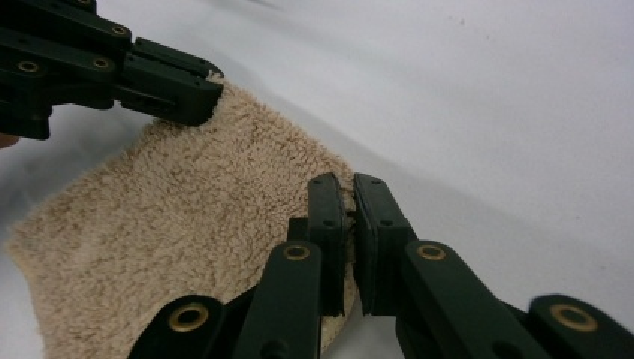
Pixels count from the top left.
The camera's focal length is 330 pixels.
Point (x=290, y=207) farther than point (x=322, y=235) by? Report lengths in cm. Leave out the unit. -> 3.0
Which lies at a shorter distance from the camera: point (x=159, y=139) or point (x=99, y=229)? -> point (x=99, y=229)
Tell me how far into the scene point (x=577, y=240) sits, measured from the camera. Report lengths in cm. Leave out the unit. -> 10.1
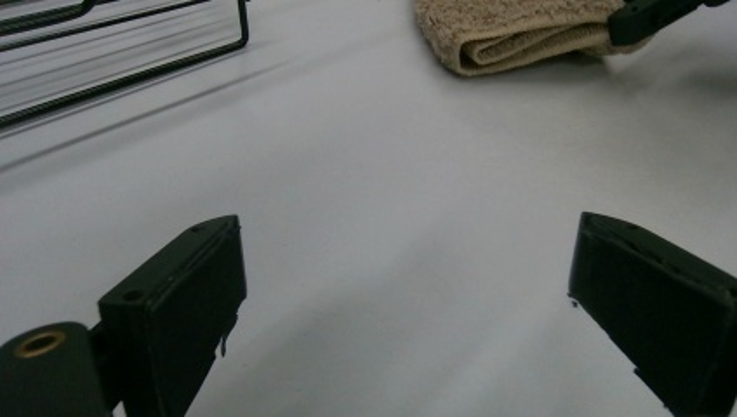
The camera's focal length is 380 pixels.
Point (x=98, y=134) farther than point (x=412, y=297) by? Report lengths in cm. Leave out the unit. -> 3.1
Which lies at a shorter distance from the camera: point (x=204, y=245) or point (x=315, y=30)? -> point (x=204, y=245)
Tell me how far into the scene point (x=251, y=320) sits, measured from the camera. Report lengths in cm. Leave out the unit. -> 13.2
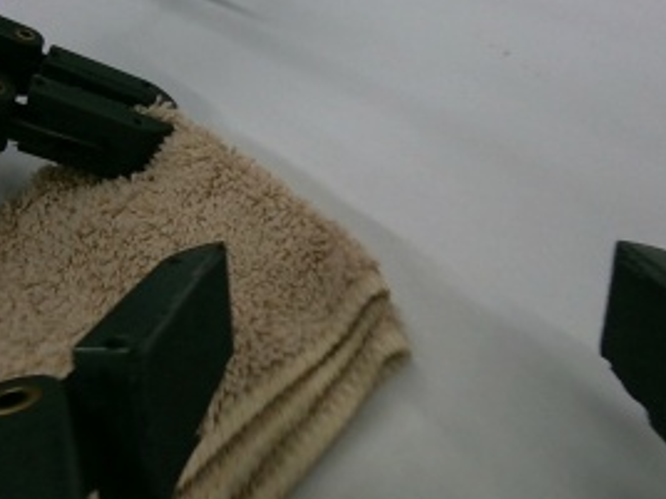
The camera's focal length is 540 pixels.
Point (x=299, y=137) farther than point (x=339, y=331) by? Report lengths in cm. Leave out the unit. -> 5.8
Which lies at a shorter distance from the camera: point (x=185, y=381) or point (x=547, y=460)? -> point (x=185, y=381)
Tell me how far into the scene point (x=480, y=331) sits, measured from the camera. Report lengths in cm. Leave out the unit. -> 13.2
